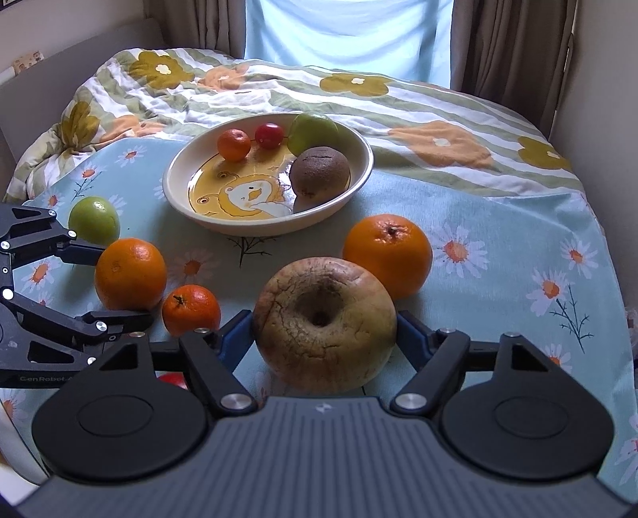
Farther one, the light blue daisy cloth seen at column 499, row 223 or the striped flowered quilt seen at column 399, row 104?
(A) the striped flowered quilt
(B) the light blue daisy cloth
A
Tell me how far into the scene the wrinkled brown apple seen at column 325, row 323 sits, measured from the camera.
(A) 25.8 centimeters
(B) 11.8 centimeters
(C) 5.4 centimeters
B
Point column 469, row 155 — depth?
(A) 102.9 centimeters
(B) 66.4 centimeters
B
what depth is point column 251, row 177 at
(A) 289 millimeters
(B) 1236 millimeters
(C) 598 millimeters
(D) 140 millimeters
A
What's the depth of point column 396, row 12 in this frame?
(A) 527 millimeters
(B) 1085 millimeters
B
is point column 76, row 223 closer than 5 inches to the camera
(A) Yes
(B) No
B
